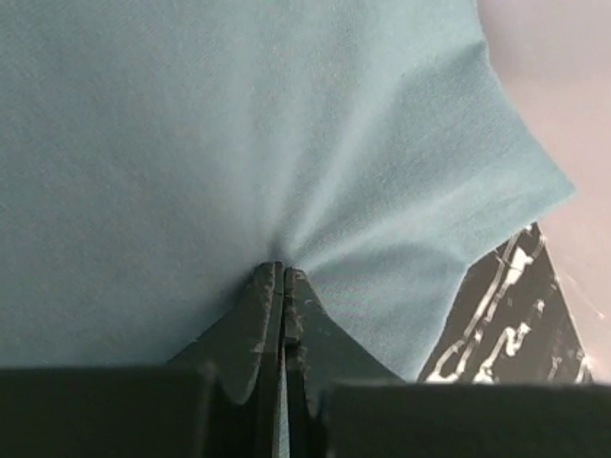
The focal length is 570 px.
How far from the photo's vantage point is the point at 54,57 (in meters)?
0.106

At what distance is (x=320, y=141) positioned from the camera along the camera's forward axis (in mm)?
154

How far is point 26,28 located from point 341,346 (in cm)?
8.1

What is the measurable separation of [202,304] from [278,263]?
2.3cm

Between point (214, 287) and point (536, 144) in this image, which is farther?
point (536, 144)

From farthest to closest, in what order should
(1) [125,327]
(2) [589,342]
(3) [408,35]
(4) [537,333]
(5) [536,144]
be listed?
(2) [589,342]
(4) [537,333]
(5) [536,144]
(3) [408,35]
(1) [125,327]

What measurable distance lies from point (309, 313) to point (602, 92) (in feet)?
0.495

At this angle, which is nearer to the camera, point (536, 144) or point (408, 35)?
point (408, 35)

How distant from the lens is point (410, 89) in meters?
0.172

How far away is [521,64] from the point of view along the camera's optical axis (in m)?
0.210

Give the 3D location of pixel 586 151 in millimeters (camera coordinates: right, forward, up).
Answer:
(113, 228, 31)

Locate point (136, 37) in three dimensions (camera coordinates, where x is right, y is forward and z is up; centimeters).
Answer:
(-3.5, 11.6, 4.0)

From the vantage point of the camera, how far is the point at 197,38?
12.5cm

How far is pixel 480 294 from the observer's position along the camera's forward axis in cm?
25.3

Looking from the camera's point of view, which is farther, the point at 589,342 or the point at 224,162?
the point at 589,342

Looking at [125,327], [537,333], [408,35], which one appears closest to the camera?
[125,327]

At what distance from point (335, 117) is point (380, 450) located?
0.130 meters

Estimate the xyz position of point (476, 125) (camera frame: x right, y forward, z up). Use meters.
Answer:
(0.055, 0.183, 0.033)

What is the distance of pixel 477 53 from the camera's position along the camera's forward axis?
183 millimetres

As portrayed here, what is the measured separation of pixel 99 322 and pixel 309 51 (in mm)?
84

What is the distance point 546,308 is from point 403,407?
30.3cm

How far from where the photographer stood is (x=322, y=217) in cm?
15.8

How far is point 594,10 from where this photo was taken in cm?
17.5
